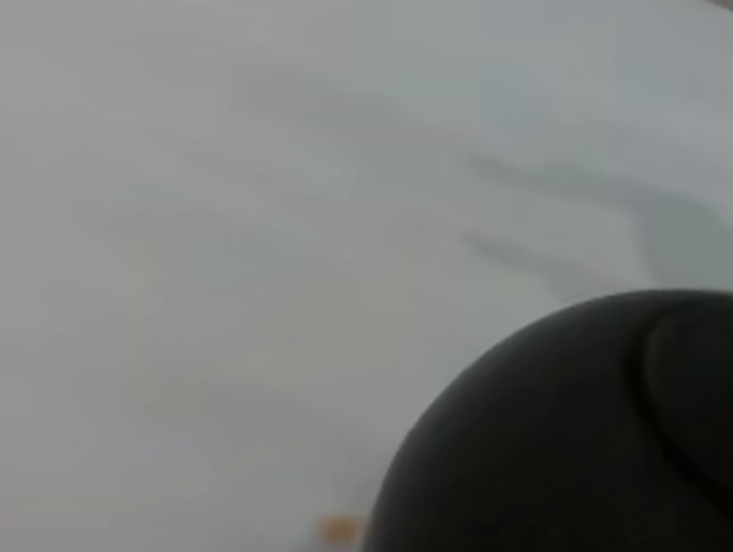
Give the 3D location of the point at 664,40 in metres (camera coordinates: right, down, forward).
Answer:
(0.113, -0.089, 0.647)

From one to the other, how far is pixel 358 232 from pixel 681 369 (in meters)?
0.204

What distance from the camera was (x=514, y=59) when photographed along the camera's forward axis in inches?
23.16

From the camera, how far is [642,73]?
611 millimetres

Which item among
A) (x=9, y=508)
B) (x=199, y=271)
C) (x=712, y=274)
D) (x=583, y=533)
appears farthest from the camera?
(x=712, y=274)

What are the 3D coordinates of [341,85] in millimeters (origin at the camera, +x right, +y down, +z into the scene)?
(-8, -59, 532)

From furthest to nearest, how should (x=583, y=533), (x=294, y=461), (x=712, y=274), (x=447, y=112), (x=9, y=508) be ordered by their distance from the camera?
(x=447, y=112) > (x=712, y=274) > (x=294, y=461) > (x=9, y=508) > (x=583, y=533)

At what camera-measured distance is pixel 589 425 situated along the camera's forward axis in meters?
0.252

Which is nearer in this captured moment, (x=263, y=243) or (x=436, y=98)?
(x=263, y=243)

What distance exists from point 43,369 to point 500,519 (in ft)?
0.494

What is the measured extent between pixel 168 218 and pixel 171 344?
0.186 ft

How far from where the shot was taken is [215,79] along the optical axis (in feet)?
1.679

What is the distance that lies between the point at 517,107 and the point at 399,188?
0.287ft

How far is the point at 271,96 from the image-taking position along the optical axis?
1.683ft

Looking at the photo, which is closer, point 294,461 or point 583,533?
point 583,533

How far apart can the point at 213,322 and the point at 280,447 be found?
4.8cm

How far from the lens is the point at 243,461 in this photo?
0.358 meters

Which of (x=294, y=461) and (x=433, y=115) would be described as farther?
(x=433, y=115)

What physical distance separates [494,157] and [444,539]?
0.276m

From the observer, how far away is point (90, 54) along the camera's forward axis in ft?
1.656

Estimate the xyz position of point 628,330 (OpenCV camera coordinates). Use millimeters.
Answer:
(42, 9, 273)

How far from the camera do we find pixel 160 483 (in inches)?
13.55

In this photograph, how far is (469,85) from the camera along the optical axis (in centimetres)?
55.9
